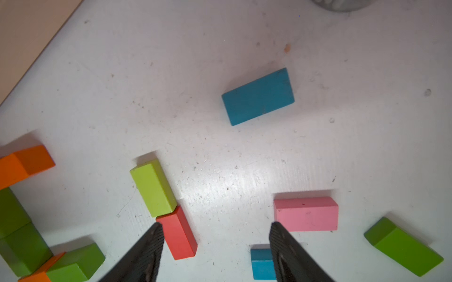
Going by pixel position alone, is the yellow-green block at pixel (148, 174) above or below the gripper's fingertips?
above
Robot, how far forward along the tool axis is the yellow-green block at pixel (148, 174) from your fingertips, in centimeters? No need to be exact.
around 8 cm
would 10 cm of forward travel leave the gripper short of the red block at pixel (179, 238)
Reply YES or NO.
NO
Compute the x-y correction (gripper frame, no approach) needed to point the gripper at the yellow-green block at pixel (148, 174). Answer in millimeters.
left 80 mm; down 22 mm
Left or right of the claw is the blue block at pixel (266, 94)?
right
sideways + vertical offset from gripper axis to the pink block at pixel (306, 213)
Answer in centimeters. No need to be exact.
right 9 cm; down 5 cm
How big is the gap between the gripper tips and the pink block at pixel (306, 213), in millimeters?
around 116 mm
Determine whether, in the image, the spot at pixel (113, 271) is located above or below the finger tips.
below
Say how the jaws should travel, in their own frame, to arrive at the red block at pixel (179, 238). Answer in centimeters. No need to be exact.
left 5 cm; down 10 cm; forward 6 cm
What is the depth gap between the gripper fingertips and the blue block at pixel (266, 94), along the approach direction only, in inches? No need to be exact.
around 3 in
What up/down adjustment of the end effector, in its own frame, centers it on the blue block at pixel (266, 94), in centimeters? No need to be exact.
up 6 cm
